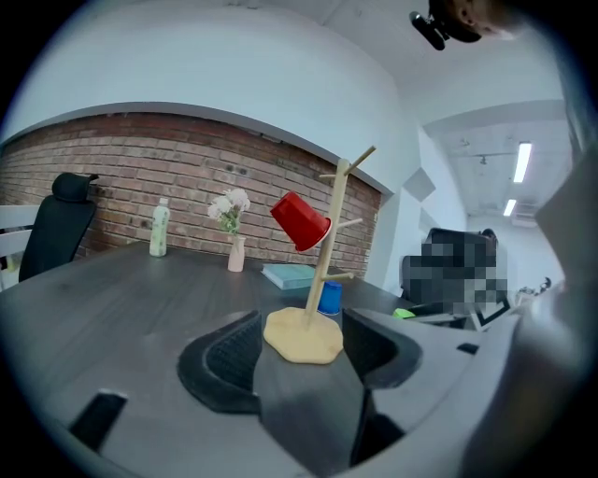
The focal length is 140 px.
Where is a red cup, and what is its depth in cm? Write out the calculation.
Position in the image: (304, 224)
Edge pixels: (279, 200), (320, 241)
Span in pixels = √((320 - 279)² + (241 - 200)²) = 58 px
True span ≈ 8.0 cm
Depth = focal length · true span / span in pixels = 140 · 8.0 / 58 = 19.3 cm
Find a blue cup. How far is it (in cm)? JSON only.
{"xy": [329, 306], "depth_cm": 34.2}
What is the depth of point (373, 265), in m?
1.067
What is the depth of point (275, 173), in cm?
73.3
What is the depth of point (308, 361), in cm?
17.3
